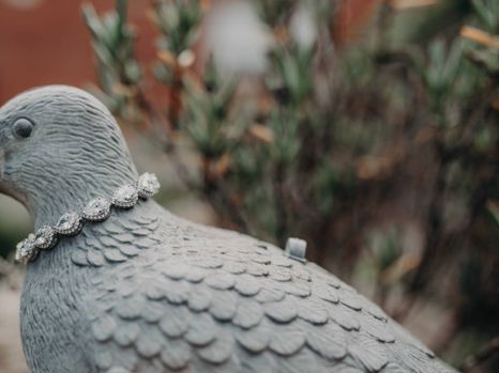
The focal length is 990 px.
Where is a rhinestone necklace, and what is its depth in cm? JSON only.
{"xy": [86, 215], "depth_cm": 35.1}
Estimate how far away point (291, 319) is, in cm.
33.3
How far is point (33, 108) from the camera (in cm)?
35.8
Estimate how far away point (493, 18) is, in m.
0.423
